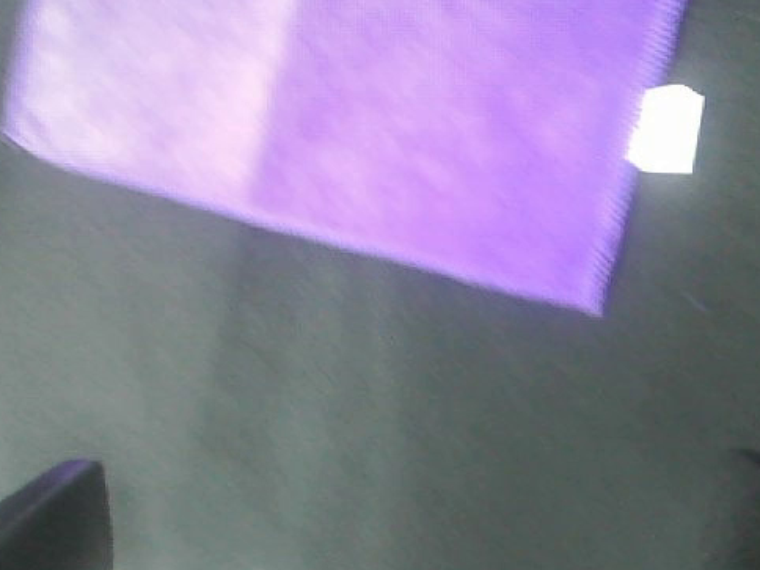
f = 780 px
The z-distance from the camera to the small white tag seen at 663,140 is 25.3 cm.
Measured along its longest side, the small white tag seen at 663,140 is about 2.7 cm.
A grasp on the small white tag seen at 663,140 requires a jaw opening of about 1.9 cm.
